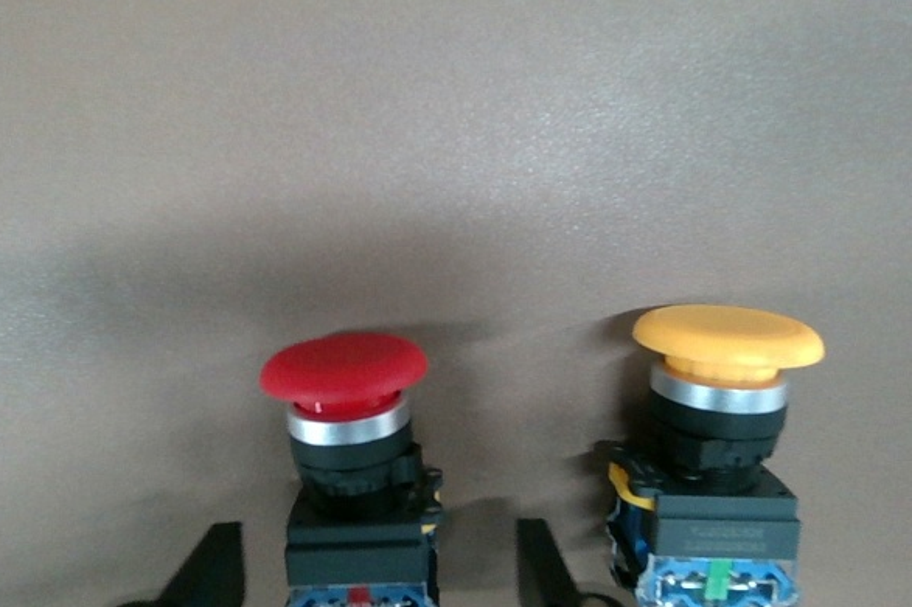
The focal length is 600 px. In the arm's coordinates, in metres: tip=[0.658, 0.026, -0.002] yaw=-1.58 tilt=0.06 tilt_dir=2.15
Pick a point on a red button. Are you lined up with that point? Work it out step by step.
Red button: at (341, 376)
Going straight down, the gripper lands at: (378, 542)
Error right in the picture ≈ -0.005 m
Error up in the picture ≈ 0.052 m
Picture right, in the arm's axes = (cos(yaw), sin(yaw)) = (cos(-1.58), sin(-1.58)) = (-0.009, -1.000)
Picture up, in the arm's axes = (-sin(yaw), cos(yaw)) = (1.000, -0.009)
Move = error right × picture right + error up × picture up = -0.005 × (-0.009, -1.000) + 0.052 × (1.000, -0.009) = (0.052, 0.005) m
Goal = tip + move = (0.658, 0.026) + (0.052, 0.005) = (0.710, 0.031) m
Distance to move = √(0.052² + 0.005²) = 0.052 m
Lined up (within 0.02 m)? 0.052 ≥ 0.02, so no
